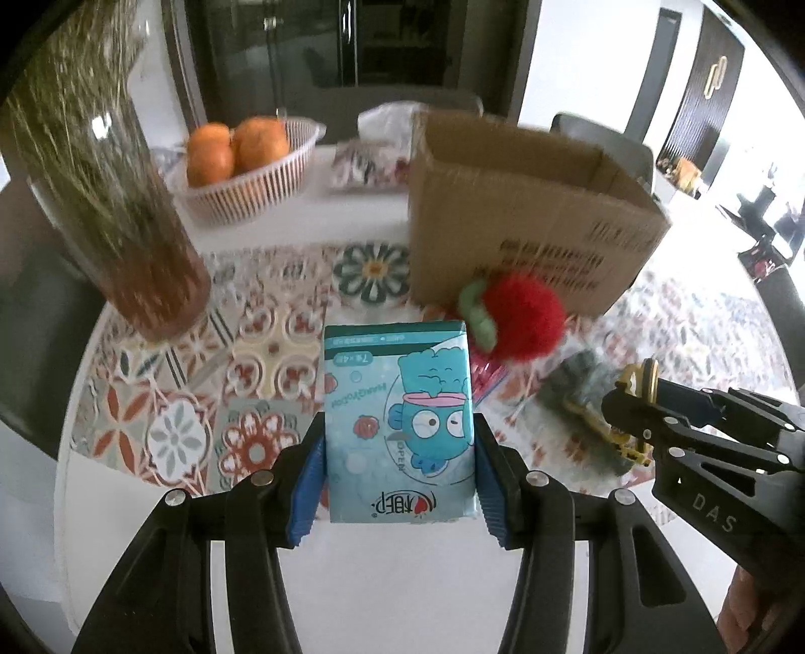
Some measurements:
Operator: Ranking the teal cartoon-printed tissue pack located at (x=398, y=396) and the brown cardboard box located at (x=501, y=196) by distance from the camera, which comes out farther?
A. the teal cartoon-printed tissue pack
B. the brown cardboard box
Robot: B.
